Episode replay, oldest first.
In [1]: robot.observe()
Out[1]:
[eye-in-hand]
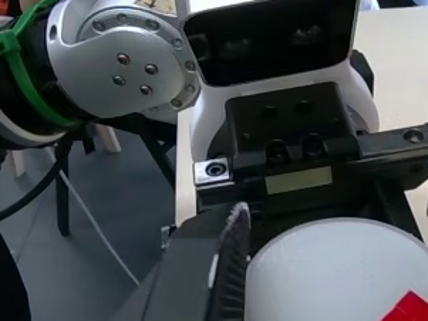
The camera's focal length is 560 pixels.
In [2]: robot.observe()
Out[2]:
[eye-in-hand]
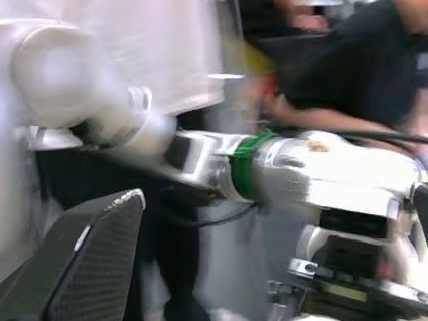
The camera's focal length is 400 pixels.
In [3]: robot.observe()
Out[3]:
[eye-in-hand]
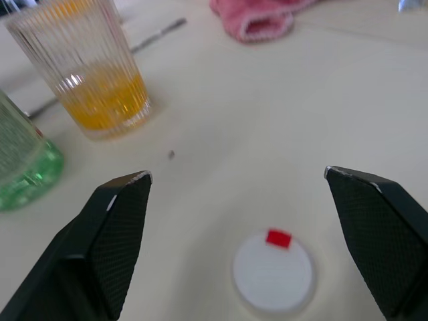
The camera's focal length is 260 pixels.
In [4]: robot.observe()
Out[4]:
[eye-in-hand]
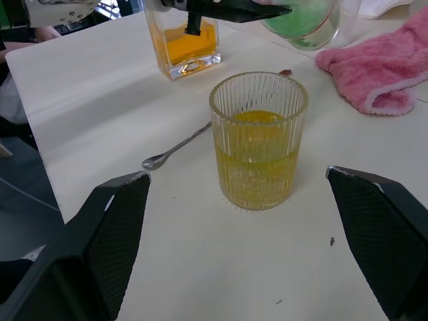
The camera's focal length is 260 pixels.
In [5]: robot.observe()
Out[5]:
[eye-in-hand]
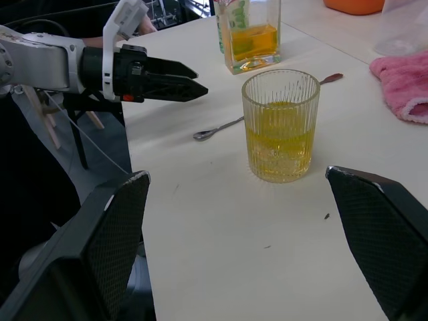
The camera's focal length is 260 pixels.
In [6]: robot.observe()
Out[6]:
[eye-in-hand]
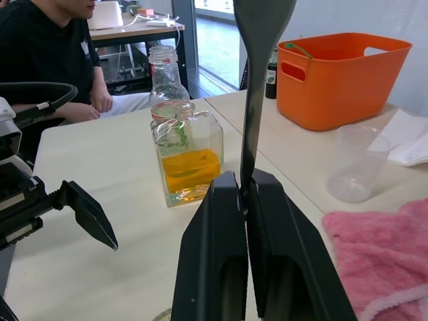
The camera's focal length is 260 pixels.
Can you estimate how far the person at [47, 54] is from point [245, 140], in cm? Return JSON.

{"answer_cm": 106.4}

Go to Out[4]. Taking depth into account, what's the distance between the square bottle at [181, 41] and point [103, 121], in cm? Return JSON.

{"answer_cm": 15.5}

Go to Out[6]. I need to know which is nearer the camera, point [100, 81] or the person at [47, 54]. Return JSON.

{"answer": "person at [47, 54]"}

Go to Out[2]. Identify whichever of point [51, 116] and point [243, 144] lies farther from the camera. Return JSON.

{"answer": "point [243, 144]"}

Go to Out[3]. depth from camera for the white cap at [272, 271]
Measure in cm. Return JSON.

{"answer_cm": 11.7}

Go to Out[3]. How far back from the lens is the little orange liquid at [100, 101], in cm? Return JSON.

{"answer_cm": 20.0}

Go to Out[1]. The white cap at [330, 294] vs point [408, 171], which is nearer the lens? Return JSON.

{"answer": "white cap at [330, 294]"}

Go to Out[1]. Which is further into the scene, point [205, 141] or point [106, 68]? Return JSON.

{"answer": "point [106, 68]"}

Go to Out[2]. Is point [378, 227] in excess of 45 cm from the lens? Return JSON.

{"answer": false}

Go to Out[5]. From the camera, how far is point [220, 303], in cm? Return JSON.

{"answer_cm": 19.8}

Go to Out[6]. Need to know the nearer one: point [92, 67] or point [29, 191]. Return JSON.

{"answer": "point [29, 191]"}

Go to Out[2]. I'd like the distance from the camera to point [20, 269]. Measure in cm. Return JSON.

{"answer_cm": 6.7}

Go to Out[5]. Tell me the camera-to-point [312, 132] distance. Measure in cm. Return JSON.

{"answer_cm": 24.8}

